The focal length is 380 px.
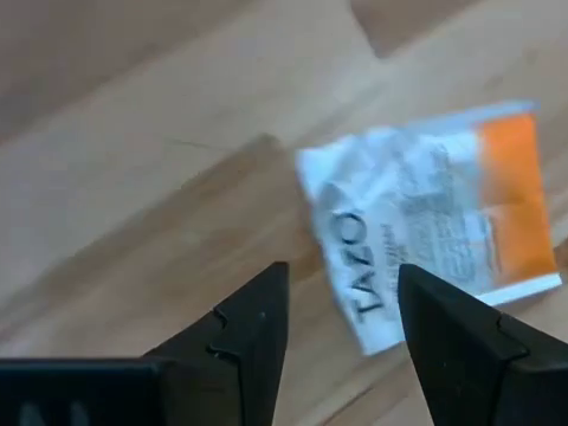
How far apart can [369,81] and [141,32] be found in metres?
0.066

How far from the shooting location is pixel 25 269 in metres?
0.109

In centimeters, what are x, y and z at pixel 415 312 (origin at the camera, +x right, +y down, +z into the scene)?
(3.1, 2.4, 8.9)

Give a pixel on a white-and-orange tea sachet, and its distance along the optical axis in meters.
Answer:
(432, 225), 0.122 meters

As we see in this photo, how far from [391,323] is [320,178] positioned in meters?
0.053

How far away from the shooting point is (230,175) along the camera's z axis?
4.51 inches

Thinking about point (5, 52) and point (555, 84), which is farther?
point (555, 84)

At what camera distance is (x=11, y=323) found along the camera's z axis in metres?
0.110

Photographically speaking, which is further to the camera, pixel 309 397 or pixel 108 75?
pixel 309 397

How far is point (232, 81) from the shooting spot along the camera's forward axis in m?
0.111

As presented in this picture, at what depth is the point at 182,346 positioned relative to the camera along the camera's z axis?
0.206ft

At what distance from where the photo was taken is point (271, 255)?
119 millimetres

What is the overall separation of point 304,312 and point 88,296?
63 mm

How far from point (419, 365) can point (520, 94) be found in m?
0.100

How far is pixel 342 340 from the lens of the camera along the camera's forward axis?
4.98 inches

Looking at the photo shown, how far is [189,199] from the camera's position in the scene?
11.4 centimetres

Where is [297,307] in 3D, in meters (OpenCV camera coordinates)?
(0.005, 0.030, 0.123)
